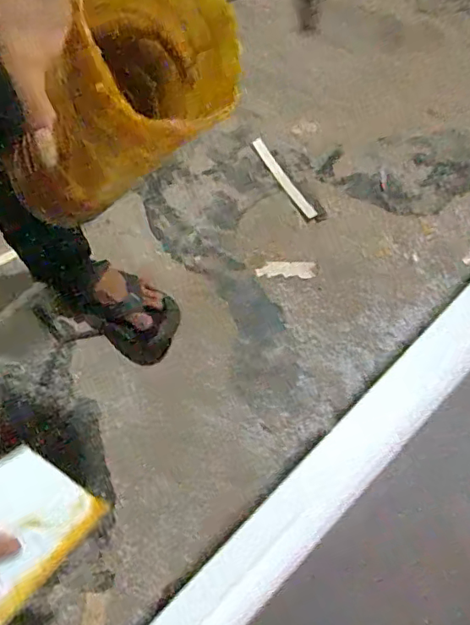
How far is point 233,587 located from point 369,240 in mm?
801

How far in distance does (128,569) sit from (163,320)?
0.39 meters

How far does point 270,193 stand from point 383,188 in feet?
0.76

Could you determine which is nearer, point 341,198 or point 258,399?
point 258,399

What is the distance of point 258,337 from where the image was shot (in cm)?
95.1

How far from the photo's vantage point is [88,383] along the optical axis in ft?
2.97

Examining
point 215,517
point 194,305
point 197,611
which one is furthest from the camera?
point 194,305

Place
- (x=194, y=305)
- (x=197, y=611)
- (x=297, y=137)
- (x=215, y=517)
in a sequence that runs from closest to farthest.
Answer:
(x=197, y=611), (x=215, y=517), (x=194, y=305), (x=297, y=137)

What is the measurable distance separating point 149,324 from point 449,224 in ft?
1.99

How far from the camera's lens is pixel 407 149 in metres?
1.10

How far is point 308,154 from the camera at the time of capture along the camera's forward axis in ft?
3.57

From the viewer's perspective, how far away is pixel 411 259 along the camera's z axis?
1014 mm

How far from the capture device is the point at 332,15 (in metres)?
1.17

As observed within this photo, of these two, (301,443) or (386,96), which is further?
(386,96)

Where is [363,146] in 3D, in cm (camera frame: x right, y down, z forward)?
(26.7, -34.8, 113.3)

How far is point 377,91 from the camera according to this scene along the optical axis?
1184 millimetres

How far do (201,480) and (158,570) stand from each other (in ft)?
0.48

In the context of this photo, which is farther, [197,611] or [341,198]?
[341,198]

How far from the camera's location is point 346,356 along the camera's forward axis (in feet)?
3.09

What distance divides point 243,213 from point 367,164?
0.28 meters

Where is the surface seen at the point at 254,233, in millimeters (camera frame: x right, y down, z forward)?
(37, -151, 1021)

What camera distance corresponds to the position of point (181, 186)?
1.04m

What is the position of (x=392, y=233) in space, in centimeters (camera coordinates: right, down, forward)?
(30.0, -15.1, 103.5)
